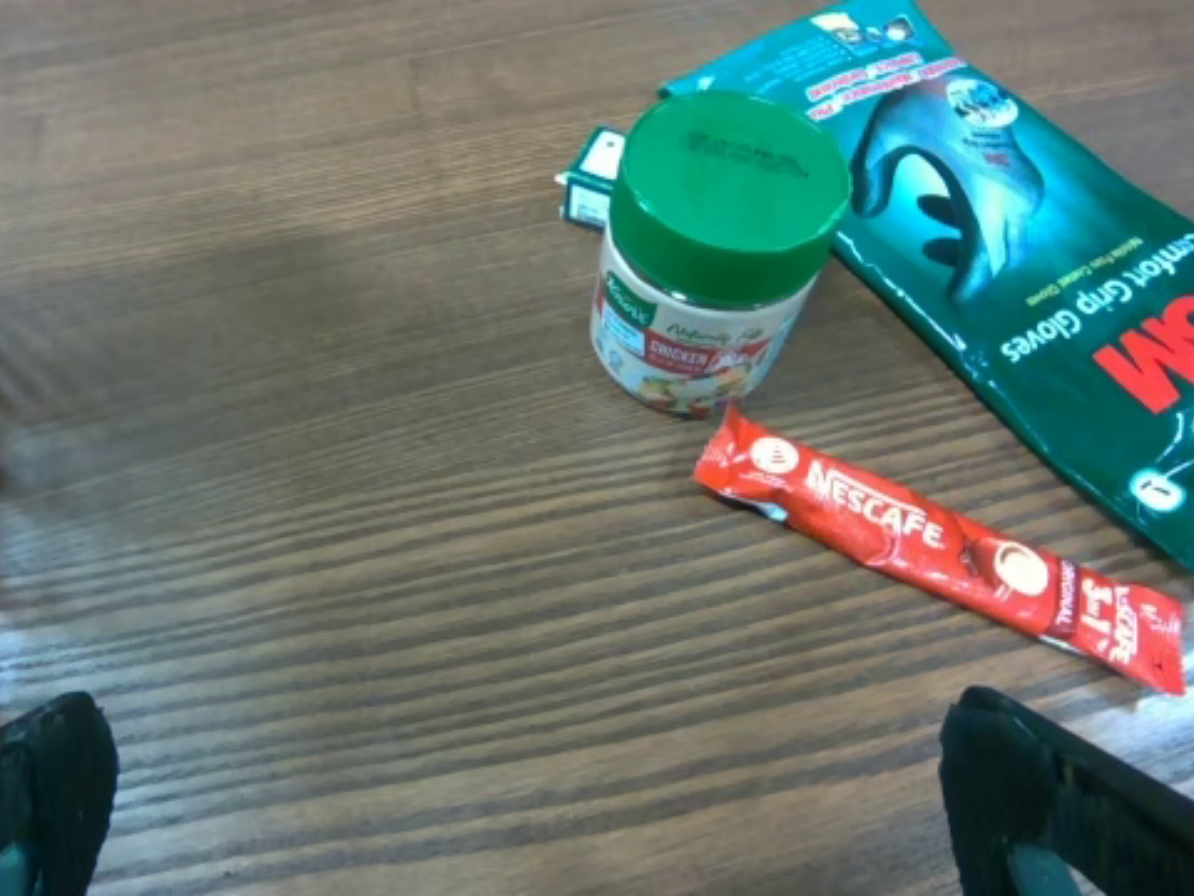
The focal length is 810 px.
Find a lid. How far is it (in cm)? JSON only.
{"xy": [732, 190], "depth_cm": 22.3}
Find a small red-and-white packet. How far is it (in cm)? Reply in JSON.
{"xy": [864, 513], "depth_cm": 25.3}
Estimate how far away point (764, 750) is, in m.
0.229
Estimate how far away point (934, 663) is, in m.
0.242
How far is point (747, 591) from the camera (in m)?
0.252
